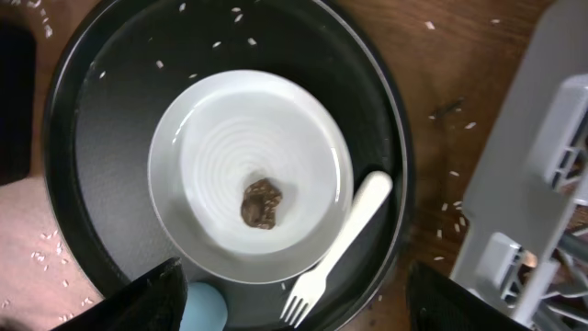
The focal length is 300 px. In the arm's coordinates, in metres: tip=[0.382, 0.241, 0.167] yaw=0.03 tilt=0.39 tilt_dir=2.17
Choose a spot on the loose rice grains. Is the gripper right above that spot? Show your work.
Loose rice grains: pixel (38, 254)
Going straight down, the gripper lands at: (334, 187)
Offset right in the picture ≈ -0.351 m
Offset up in the picture ≈ -0.099 m
Picture right, in the arm's axes = (cos(yaw), sin(yaw)) = (cos(0.03), sin(0.03)) = (1.000, 0.030)
Picture up, in the arm's axes = (-sin(yaw), cos(yaw)) = (-0.030, 1.000)
Move = offset right * picture right + offset up * picture up = -0.351 * (1.000, 0.030) + (-0.099) * (-0.030, 1.000) = (-0.348, -0.110) m
New position = tip + move = (0.382, 0.241) + (-0.348, -0.110) = (0.034, 0.131) m
Distance to move = sqrt((-0.348)^2 + (-0.110)^2) = 0.365 m
Lined up (within 0.02 m)? 0.365 >= 0.02, so no
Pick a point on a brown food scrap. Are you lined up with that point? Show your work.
Brown food scrap: pixel (262, 202)
Going straight down, the gripper lands at: (334, 187)
Offset right in the picture ≈ -0.060 m
Offset up in the picture ≈ -0.013 m
Picture right, in the arm's axes = (cos(yaw), sin(yaw)) = (cos(0.03), sin(0.03)) = (1.000, 0.030)
Picture up, in the arm's axes = (-sin(yaw), cos(yaw)) = (-0.030, 1.000)
Move = offset right * picture right + offset up * picture up = -0.060 * (1.000, 0.030) + (-0.013) * (-0.030, 1.000) = (-0.060, -0.015) m
New position = tip + move = (0.382, 0.241) + (-0.060, -0.015) = (0.322, 0.226) m
Distance to move = sqrt((-0.060)^2 + (-0.015)^2) = 0.062 m
Lined up (within 0.02 m)? 0.062 >= 0.02, so no
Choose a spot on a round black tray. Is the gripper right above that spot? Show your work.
Round black tray: pixel (101, 119)
Going straight down, the gripper lands at: (334, 187)
Offset right in the picture ≈ -0.239 m
Offset up in the picture ≈ 0.059 m
Picture right, in the arm's axes = (cos(yaw), sin(yaw)) = (cos(0.03), sin(0.03)) = (1.000, 0.030)
Picture up, in the arm's axes = (-sin(yaw), cos(yaw)) = (-0.030, 1.000)
Move = offset right * picture right + offset up * picture up = -0.239 * (1.000, 0.030) + 0.059 * (-0.030, 1.000) = (-0.241, 0.052) m
New position = tip + move = (0.382, 0.241) + (-0.241, 0.052) = (0.141, 0.293) m
Distance to move = sqrt((-0.241)^2 + 0.052^2) = 0.247 m
Lined up (within 0.02 m)? 0.247 >= 0.02, so no
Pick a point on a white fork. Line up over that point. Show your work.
White fork: pixel (342, 233)
Going straight down, the gripper lands at: (334, 187)
Offset right in the picture ≈ 0.008 m
Offset up in the picture ≈ -0.039 m
Picture right, in the arm's axes = (cos(yaw), sin(yaw)) = (cos(0.03), sin(0.03)) = (1.000, 0.030)
Picture up, in the arm's axes = (-sin(yaw), cos(yaw)) = (-0.030, 1.000)
Move = offset right * picture right + offset up * picture up = 0.008 * (1.000, 0.030) + (-0.039) * (-0.030, 1.000) = (0.009, -0.039) m
New position = tip + move = (0.382, 0.241) + (0.009, -0.039) = (0.391, 0.202) m
Distance to move = sqrt(0.009^2 + (-0.039)^2) = 0.040 m
Lined up to begin with (within 0.02 m)? 0.040 >= 0.02, so no
